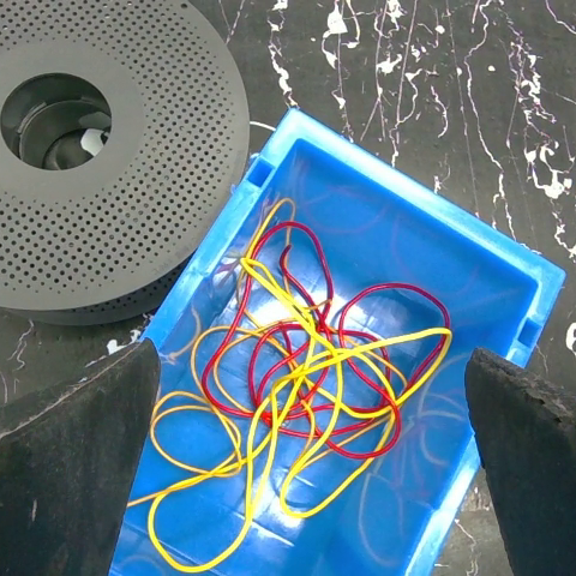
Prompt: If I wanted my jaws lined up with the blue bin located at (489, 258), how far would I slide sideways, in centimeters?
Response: 8.4 to the right

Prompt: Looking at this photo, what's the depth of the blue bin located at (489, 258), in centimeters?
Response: 24.5

